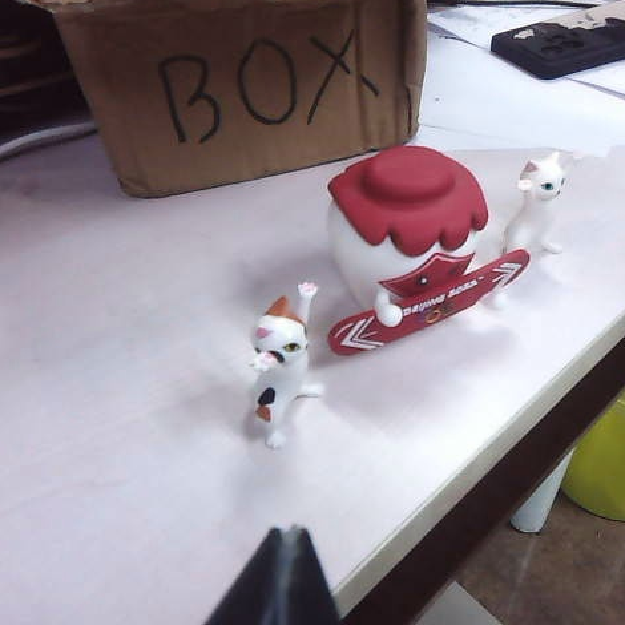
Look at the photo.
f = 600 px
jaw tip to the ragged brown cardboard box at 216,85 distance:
29.0 cm
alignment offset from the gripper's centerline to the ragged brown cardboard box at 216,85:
left: 6.6 cm, then up: 2.5 cm
